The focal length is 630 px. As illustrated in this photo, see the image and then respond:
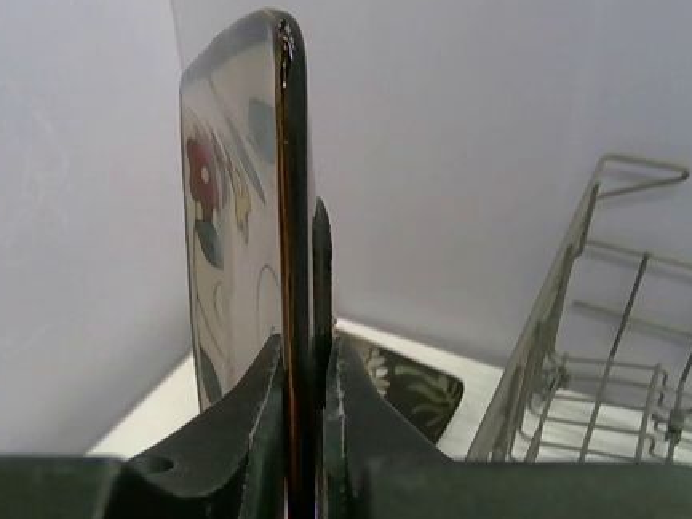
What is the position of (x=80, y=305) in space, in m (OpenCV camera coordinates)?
(-0.245, 0.043, 0.572)

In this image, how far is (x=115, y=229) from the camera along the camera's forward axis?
593 millimetres

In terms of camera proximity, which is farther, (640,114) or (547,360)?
(547,360)

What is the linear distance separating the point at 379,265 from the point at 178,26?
310mm

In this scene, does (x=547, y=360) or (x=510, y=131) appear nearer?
(x=510, y=131)

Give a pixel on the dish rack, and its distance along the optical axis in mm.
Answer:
(659, 369), 560 mm

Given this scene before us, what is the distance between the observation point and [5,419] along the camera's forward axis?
52.0cm

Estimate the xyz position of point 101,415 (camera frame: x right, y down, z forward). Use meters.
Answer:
(-0.250, 0.160, 0.629)

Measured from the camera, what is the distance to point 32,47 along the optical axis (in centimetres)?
47.2

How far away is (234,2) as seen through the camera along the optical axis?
57.9 centimetres

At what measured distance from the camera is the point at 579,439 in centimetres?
54.8

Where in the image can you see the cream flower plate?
[237, 208]

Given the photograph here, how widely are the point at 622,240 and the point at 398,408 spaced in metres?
0.249

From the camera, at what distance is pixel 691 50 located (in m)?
0.440

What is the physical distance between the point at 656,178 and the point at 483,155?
138 millimetres

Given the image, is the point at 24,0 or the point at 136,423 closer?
the point at 24,0

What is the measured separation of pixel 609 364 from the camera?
0.579 meters

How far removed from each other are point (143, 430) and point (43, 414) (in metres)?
0.089

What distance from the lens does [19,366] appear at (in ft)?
1.713
